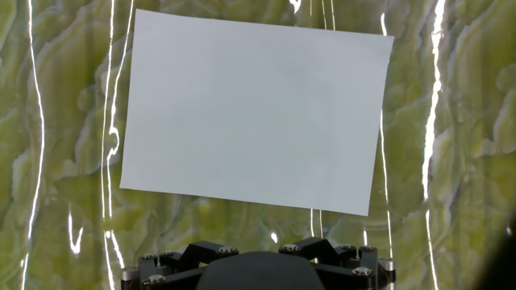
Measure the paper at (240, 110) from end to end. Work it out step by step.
Actual size ≈ 30.2 cm
Endpoints: (129, 98), (378, 126)
Size in the image = √((378 - 129)² + (126 - 98)²) = 251 px
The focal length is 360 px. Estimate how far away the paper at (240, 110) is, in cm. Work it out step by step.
Depth = focal length · actual size / size in the image = 360 · 30.2 / 251 = 43.3 cm
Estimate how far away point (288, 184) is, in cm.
44.1
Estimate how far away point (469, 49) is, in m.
0.444
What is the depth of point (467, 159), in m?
0.449
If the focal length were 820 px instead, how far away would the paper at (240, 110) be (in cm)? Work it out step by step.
Depth = focal length · actual size / size in the image = 820 · 30.2 / 251 = 98.7 cm
